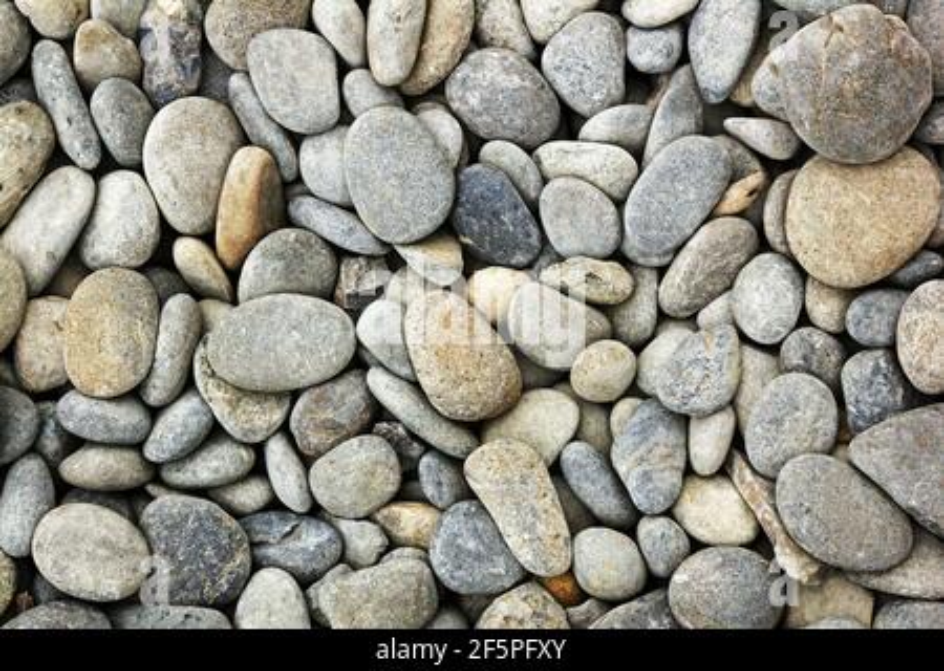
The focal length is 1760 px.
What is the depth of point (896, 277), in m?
0.730
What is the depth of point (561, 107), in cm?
77.8
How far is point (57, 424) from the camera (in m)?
0.743
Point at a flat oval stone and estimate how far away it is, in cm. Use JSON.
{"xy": [282, 342], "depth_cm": 73.6}
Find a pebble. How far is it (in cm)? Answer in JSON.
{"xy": [840, 514], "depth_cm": 69.6}
